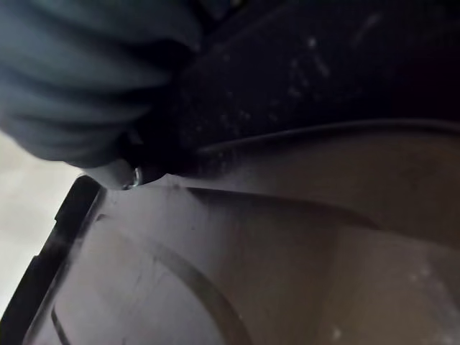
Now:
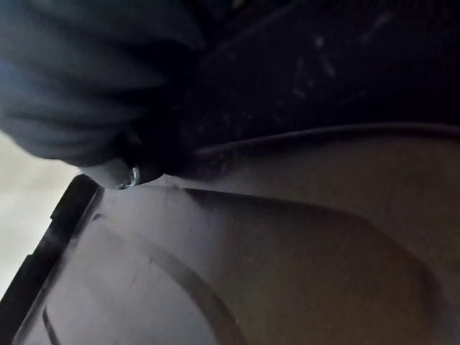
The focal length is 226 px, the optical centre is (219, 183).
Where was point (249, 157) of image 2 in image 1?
moved
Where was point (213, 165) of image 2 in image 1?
moved
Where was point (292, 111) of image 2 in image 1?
on the gripper
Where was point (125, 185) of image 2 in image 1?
on the gripper
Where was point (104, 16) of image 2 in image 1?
on the gripper
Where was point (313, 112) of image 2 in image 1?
on the gripper
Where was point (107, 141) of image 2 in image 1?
on the gripper
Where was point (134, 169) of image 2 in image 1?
on the gripper
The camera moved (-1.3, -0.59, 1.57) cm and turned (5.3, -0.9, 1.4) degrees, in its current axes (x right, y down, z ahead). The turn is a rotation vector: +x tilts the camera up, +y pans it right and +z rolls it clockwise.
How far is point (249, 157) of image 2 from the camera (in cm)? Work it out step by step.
In image 1: it moved, so can't triangulate
Depth: about 8.5 cm
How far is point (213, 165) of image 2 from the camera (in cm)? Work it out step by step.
In image 1: it moved, so can't triangulate
Depth: about 9.5 cm
